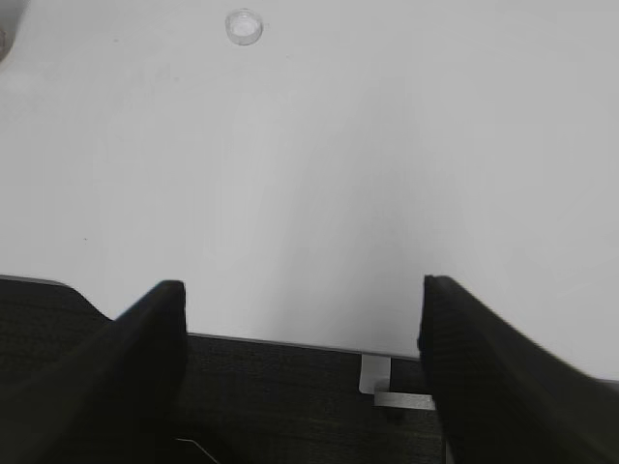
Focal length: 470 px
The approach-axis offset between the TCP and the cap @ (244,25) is 340 mm.
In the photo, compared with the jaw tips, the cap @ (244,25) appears higher.
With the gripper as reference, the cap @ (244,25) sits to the left.
